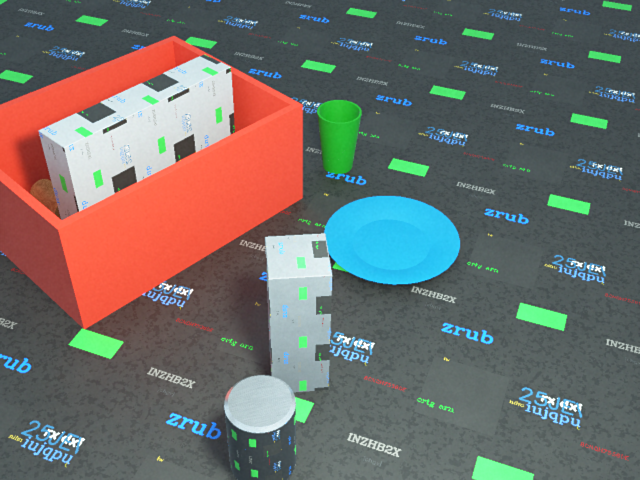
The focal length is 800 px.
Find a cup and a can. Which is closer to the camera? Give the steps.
Cup: at (338, 134), depth ≈ 125.0 cm
Can: at (261, 428), depth ≈ 79.8 cm
Depths: 79.8 < 125.0
Closer to the camera: can
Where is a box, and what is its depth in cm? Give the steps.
Location: (299, 310)
Edge pixels: (268, 314), (330, 312)
Span in pixels = sqrt((330 - 268)^2 + (314 - 312)^2) = 62 px
Real span ≈ 6.8 cm
Depth = focal length * real span / span in pixels = 800 * 6.8 / 62 = 87.7 cm
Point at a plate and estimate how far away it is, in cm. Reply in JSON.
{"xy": [392, 240], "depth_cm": 117.9}
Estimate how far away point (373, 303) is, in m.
1.086
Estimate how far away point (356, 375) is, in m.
0.990
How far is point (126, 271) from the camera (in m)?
1.048
